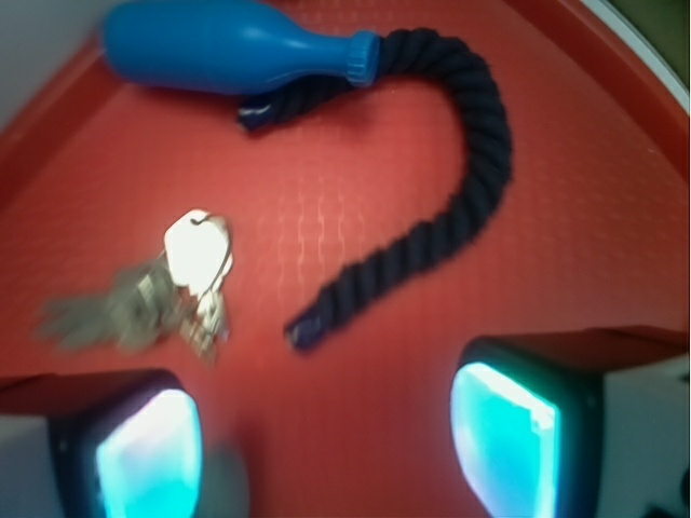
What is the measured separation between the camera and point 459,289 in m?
0.14

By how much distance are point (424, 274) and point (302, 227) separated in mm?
54

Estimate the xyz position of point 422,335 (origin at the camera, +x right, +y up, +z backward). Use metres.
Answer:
(0.038, -0.028, -0.143)

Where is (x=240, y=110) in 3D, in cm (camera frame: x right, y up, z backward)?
(-3.6, 6.2, -14.2)

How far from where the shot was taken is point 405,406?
0.460 feet

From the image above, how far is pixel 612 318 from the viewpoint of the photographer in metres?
0.14

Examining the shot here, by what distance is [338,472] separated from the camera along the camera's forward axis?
0.455 ft

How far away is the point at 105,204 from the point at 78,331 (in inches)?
2.19

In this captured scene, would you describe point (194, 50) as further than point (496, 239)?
No

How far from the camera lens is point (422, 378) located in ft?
0.46

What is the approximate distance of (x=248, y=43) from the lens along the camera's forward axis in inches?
4.69

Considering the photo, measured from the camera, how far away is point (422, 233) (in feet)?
0.44

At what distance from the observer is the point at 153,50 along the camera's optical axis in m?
0.13

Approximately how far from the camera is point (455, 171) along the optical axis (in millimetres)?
149

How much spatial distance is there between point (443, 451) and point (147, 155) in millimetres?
176

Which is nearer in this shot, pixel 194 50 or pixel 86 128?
pixel 194 50

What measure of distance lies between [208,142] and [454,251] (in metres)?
0.11

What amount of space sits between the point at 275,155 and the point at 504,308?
0.374 feet

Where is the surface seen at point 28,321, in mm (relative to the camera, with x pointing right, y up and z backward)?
(-132, -25, -147)
